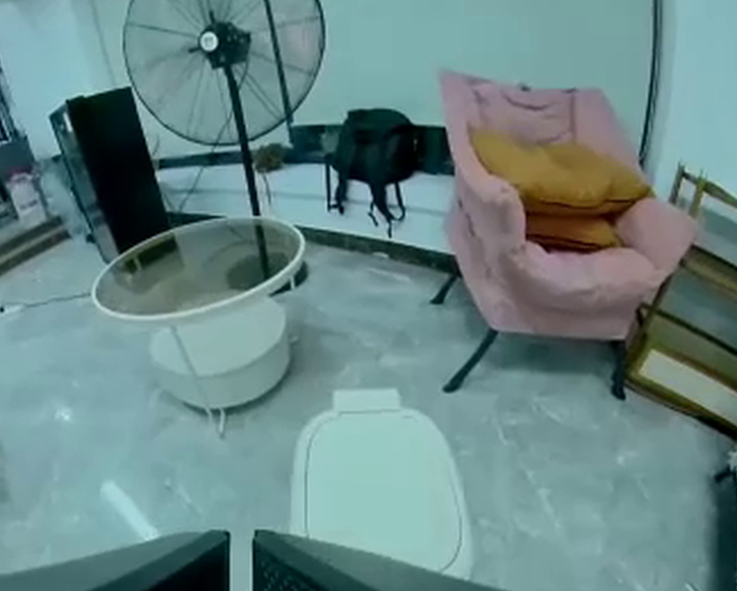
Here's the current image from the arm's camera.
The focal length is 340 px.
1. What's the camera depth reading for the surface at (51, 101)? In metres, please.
2.36 meters
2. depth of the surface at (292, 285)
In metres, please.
1.63 meters
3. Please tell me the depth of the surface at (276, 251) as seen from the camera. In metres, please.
1.03 meters
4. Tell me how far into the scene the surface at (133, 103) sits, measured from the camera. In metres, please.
1.55 meters
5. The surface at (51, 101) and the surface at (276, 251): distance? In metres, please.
3.64 meters
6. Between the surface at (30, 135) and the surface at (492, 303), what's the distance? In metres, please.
5.09 meters
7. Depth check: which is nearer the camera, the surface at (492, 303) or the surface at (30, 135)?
The surface at (492, 303)
